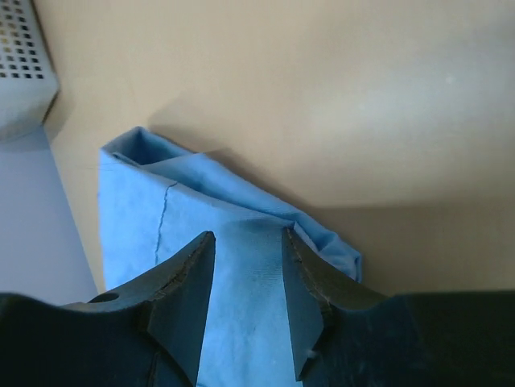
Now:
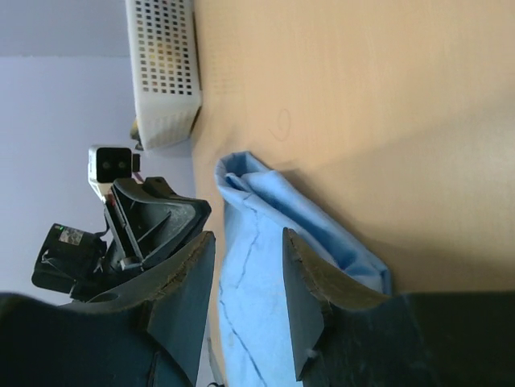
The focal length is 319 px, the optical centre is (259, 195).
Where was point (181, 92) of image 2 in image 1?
[28, 75]
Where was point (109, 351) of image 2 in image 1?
on the gripper
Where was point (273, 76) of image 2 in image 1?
[171, 71]
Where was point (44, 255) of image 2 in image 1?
out of view
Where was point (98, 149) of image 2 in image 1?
out of view
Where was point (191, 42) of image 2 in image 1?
[26, 9]
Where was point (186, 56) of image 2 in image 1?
[23, 27]
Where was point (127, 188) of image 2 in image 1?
out of view
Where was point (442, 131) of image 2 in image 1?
[380, 149]
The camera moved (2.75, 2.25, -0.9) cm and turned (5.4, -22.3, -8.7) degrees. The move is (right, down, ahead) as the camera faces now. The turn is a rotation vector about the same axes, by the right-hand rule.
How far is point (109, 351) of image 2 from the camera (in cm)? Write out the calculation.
In image 1: it moves with the camera, so can't triangulate
Depth: about 5.3 cm
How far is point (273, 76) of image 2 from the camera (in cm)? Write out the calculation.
In image 1: (171, 71)
Lens distortion: small
With the camera's turn undone = (171, 71) rotated by (-5.4, 22.3, 8.7) degrees = (314, 105)
Disparity in x = 314 - 273 = 41 px
Pixels from centre = 314 - 259 = 55 px
Depth = (focal length * move right - pixels from centre * move ahead) / disparity = (319 * 2.75 - 55 * (-0.9)) / 41 = (877.25 - (-49.5)) / 41 = 926.75 / 41 = 22.6 cm
